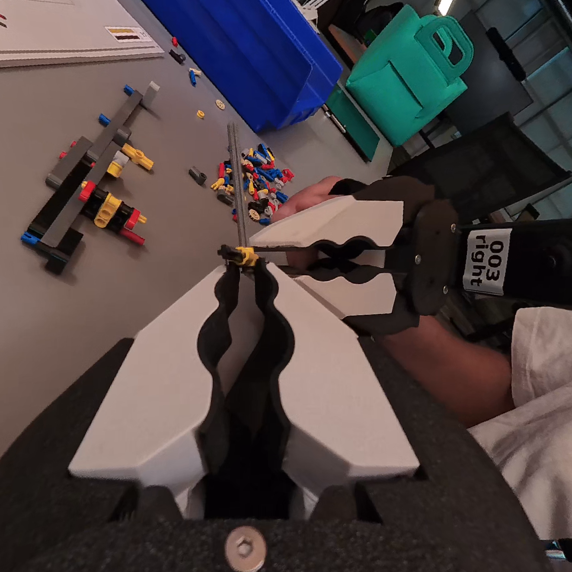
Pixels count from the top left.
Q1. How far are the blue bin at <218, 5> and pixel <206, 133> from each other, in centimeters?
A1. 15.7

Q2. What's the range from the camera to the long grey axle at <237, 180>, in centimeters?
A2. 15.0

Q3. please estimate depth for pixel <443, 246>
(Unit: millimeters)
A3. 236

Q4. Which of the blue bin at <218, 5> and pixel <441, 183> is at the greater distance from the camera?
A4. pixel <441, 183>

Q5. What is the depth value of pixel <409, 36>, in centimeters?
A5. 114.8

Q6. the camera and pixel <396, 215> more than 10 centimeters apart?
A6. Yes

